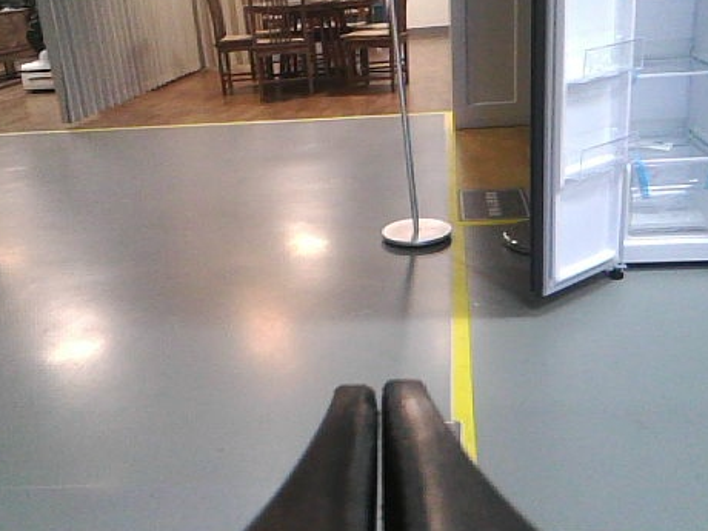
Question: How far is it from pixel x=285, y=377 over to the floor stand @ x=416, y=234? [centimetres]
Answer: 103.1 centimetres.

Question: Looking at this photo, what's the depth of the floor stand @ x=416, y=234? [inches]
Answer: 112.8 inches.

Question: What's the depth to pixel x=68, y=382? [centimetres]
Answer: 206.7 centimetres.

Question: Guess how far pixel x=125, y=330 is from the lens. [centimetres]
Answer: 233.7 centimetres.

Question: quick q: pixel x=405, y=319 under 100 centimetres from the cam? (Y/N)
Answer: N.

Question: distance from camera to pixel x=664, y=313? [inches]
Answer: 83.8 inches.

